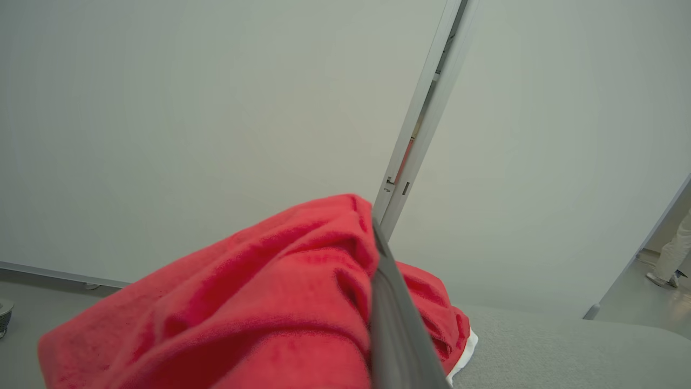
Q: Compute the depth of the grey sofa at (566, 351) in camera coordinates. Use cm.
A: Somewhere near 43.5 cm.
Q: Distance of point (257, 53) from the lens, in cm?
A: Point (257, 53) sits about 52.1 cm away.
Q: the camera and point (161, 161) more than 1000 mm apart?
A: No
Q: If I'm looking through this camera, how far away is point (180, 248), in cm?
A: 63.8 cm or so.
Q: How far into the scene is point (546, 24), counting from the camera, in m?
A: Looks like 0.581 m.
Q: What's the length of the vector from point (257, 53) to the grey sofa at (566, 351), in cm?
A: Straight line: 78.5 cm.
